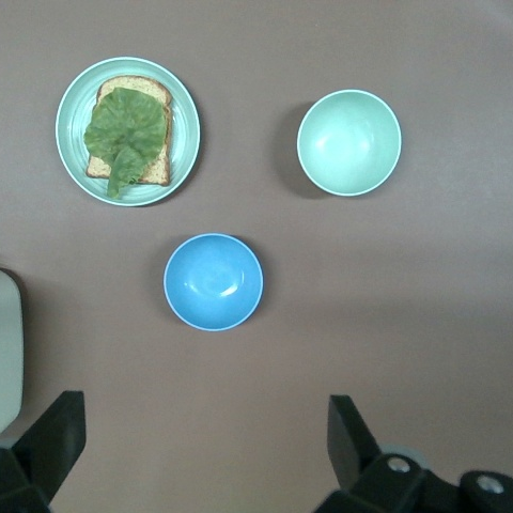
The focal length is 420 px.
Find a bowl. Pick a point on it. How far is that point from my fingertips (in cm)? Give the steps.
Where the fingertips would meet: pixel (207, 417), depth ≈ 16.4 cm
Bowl: pixel (350, 130), depth ≈ 57.3 cm
Forward = object depth - fingertip depth = 57.3 - 16.4 = 40.9 cm
Right of the fingertips ≈ 17.2 cm
Down from the fingertips ≈ -24.3 cm
Straight-line distance = √(forward² + right² + down²) = √(40.9² + 17.2² + (-24.3)²) = 50.6 cm
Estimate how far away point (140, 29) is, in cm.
57.0
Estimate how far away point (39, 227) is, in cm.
61.1
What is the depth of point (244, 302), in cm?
59.8
